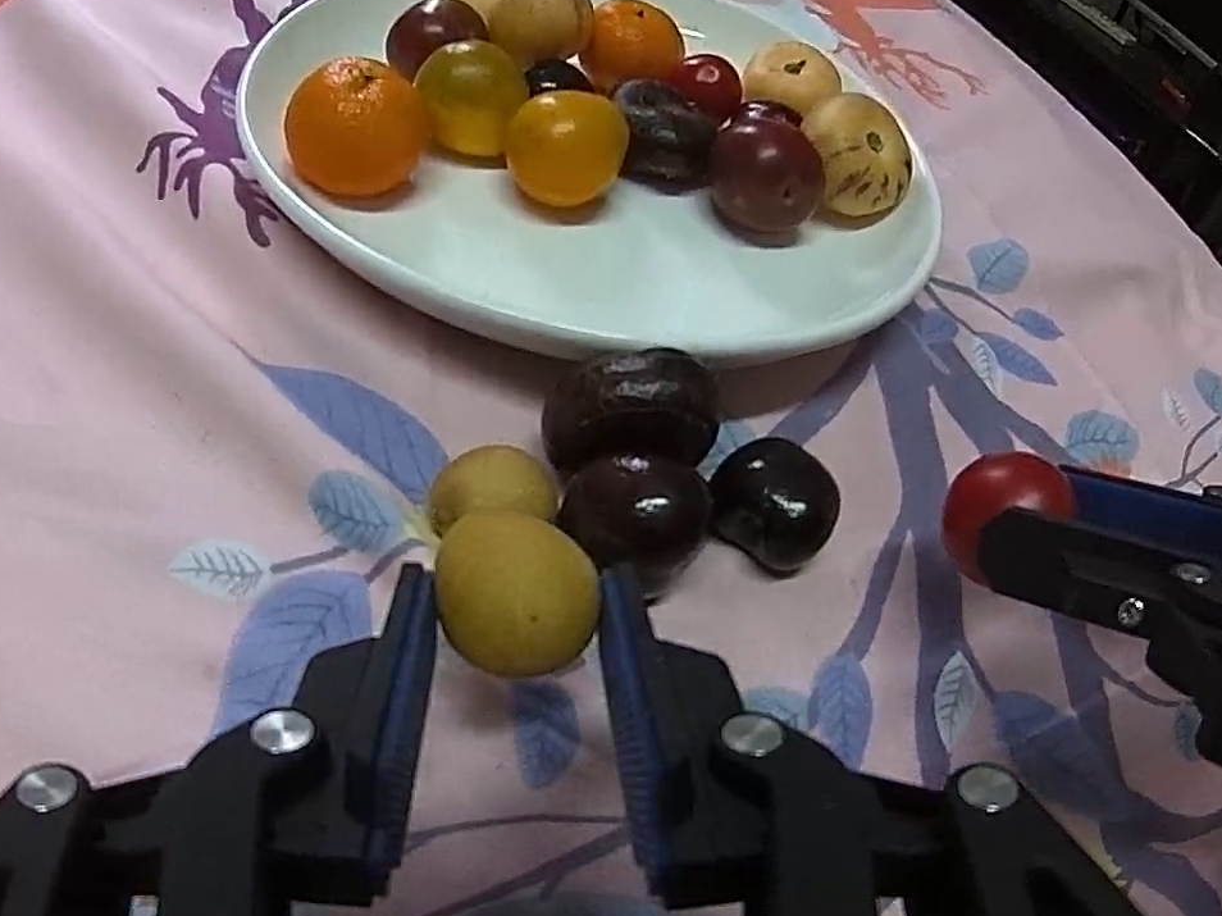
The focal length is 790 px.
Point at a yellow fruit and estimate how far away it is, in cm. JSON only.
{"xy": [516, 591], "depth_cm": 11.3}
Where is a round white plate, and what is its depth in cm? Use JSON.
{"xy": [644, 267], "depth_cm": 24.7}
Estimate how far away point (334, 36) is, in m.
0.289
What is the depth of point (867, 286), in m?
0.243
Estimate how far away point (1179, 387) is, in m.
0.249
